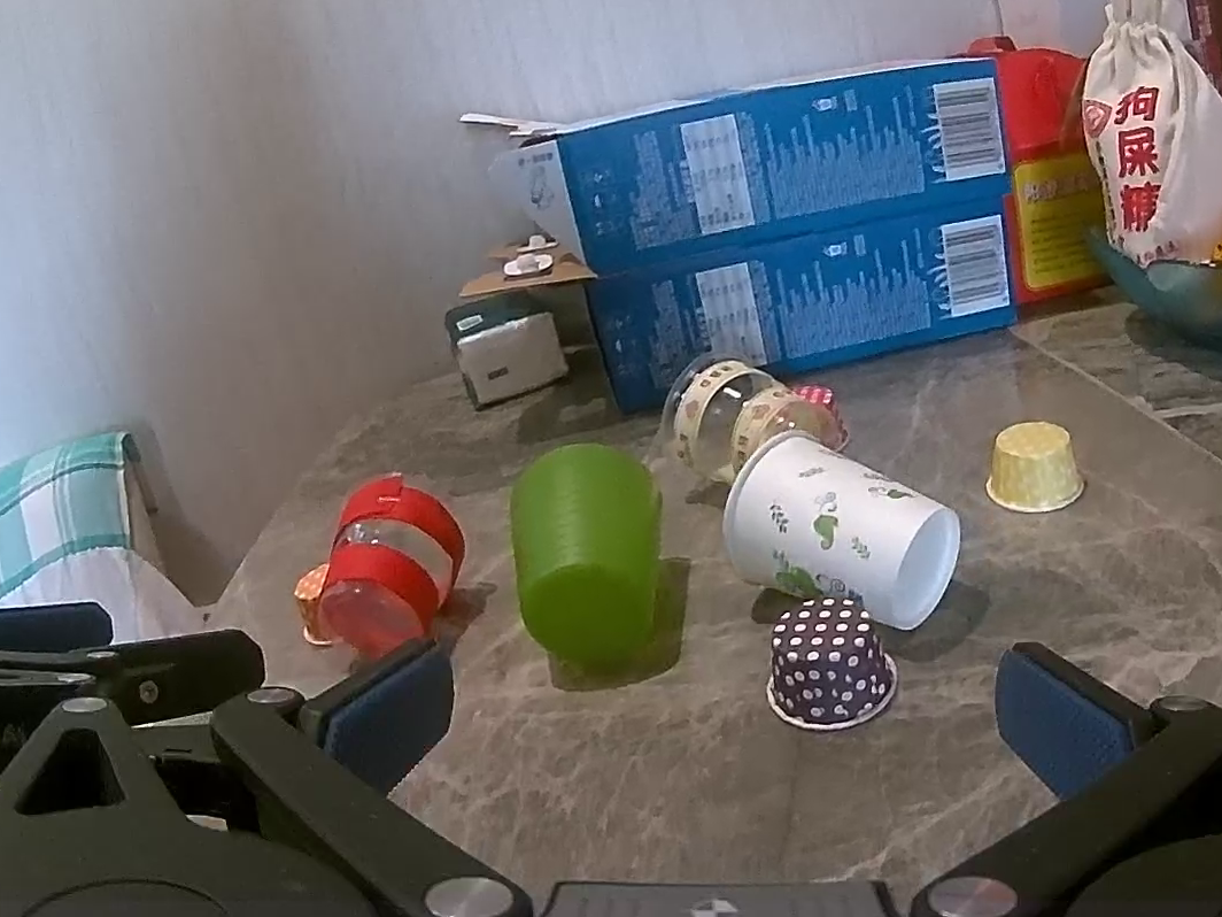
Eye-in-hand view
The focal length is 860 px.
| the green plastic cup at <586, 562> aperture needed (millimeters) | 62 |
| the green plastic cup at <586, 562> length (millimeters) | 101 |
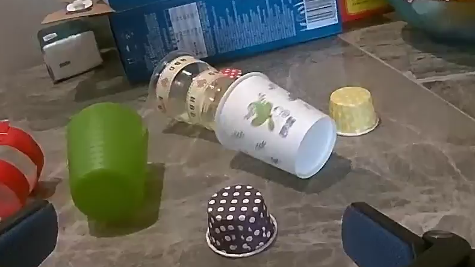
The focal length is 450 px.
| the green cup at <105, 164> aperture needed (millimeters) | 63 |
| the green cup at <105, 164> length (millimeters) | 101 |
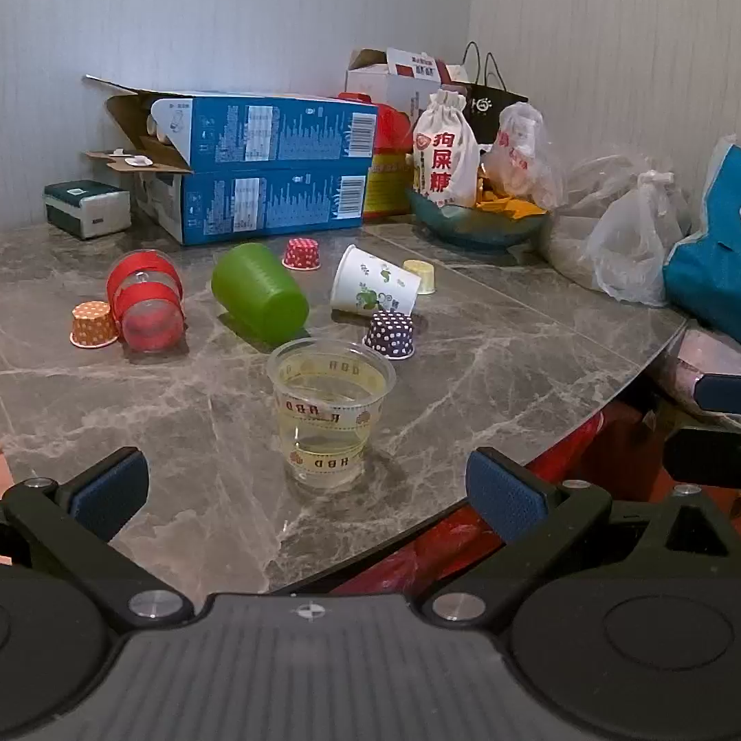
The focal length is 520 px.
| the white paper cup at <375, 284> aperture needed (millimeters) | 58 |
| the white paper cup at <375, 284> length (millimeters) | 83 |
